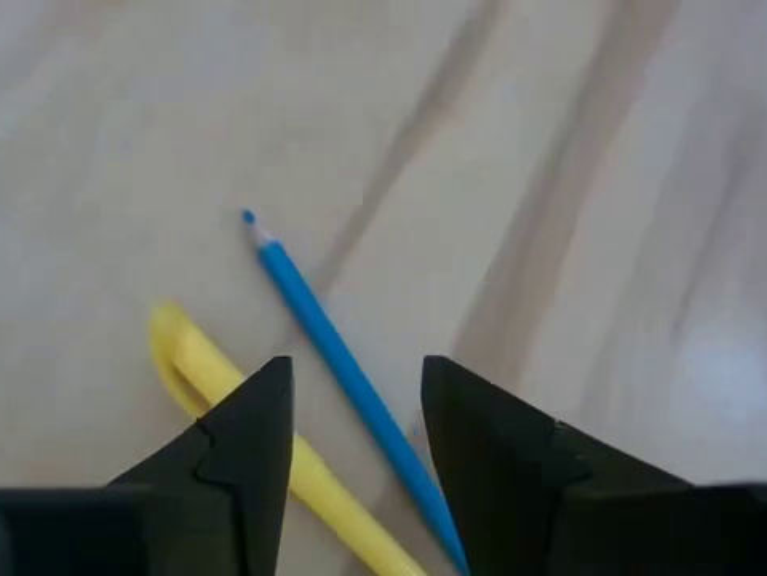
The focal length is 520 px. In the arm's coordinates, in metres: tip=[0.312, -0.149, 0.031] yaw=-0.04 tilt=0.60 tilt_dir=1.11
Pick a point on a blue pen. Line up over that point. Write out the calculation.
Blue pen: pixel (344, 376)
Where the gripper would land: (315, 386)
Gap right in the image ≈ 0.008 m
Gap up in the image ≈ 0.002 m
Image right, in the arm's axes = (cos(yaw), sin(yaw)) = (cos(-0.04), sin(-0.04)) = (0.999, -0.040)
Image up, in the arm's axes = (-sin(yaw), cos(yaw)) = (0.040, 0.999)
Move = gap right * image right + gap up * image up = 0.008 * (0.999, -0.040) + 0.002 * (0.040, 0.999) = (0.008, 0.002) m
Goal = tip + move = (0.312, -0.149) + (0.008, 0.002) = (0.320, -0.147) m
Length of the move = sqrt(0.008^2 + 0.002^2) = 0.008 m
Lined up before moving (within 0.02 m)? 0.008 < 0.02, so yes
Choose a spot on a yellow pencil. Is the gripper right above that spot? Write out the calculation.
Yellow pencil: pixel (336, 506)
Where the gripper would land: (315, 386)
Gap right in the image ≈ 0.004 m
Gap up in the image ≈ -0.032 m
Image right, in the arm's axes = (cos(yaw), sin(yaw)) = (cos(-0.04), sin(-0.04)) = (0.999, -0.040)
Image up, in the arm's axes = (-sin(yaw), cos(yaw)) = (0.040, 0.999)
Move = gap right * image right + gap up * image up = 0.004 * (0.999, -0.040) + (-0.032) * (0.040, 0.999) = (0.003, -0.032) m
Goal = tip + move = (0.312, -0.149) + (0.003, -0.032) = (0.315, -0.181) m
Length of the move = sqrt(0.003^2 + (-0.032)^2) = 0.032 m
Lined up (within 0.02 m)? 0.032 >= 0.02, so no
